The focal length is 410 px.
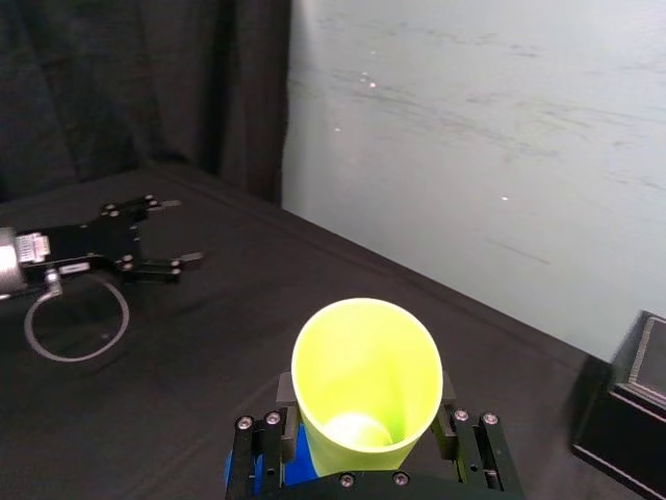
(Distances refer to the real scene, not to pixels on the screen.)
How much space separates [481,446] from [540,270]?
67.0cm

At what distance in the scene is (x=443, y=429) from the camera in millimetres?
155

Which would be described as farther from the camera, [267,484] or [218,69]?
[218,69]

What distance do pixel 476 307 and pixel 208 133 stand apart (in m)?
0.666

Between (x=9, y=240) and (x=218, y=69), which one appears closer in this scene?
(x=9, y=240)

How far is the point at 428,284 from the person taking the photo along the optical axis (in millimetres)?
570

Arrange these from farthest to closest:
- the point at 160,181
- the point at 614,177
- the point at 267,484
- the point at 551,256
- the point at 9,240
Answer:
the point at 160,181 > the point at 551,256 > the point at 614,177 > the point at 9,240 > the point at 267,484

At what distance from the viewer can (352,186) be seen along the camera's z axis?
960 mm

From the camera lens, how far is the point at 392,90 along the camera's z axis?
79.6 centimetres

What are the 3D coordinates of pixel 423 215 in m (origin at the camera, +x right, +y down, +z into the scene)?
(0.180, -0.087, 0.861)

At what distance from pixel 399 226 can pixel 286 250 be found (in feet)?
1.204

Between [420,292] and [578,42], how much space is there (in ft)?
1.380

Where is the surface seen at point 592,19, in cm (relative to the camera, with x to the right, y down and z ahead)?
(35.0, -32.5, 55.6)

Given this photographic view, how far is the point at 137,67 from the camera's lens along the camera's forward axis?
75.8 centimetres

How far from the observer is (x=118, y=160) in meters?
0.813

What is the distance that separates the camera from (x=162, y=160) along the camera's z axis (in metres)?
0.873

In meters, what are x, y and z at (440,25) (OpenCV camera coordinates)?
(0.176, -0.392, 0.690)

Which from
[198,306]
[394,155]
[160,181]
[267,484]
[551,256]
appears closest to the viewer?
[267,484]

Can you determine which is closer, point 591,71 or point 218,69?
point 591,71

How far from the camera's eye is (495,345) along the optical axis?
481 millimetres

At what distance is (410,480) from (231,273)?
0.479 m

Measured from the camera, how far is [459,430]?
0.151 meters

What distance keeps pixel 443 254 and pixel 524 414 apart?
1.607ft
